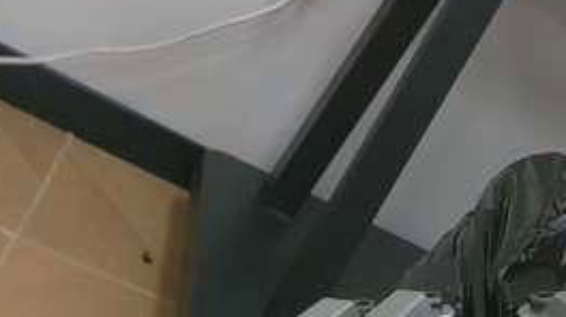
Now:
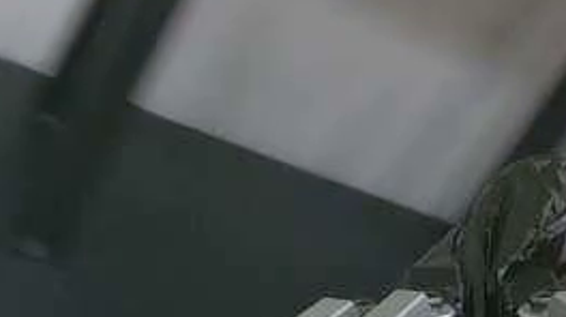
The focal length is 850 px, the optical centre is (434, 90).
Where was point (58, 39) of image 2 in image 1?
[283, 146]
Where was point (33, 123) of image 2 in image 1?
[264, 216]
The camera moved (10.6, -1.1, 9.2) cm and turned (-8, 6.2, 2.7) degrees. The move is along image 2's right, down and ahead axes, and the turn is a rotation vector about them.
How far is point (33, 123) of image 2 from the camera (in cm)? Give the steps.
Match in image 1: (264, 216)
Lens distortion: small
With the camera's turn undone = (264, 216) rotated by (8, -6.2, -2.7) degrees = (172, 108)
Shift in x = 172 - 33 = 139 px
Pixels from centre = 172 - 434 = -262 px
Depth = (focal length · move right - pixels from centre · move ahead) / shift = (850 · 10.6 - (-262) · 9.2) / 139 = (9010 - (-2410.4)) / 139 = 11420.4 / 139 = 82.2 cm
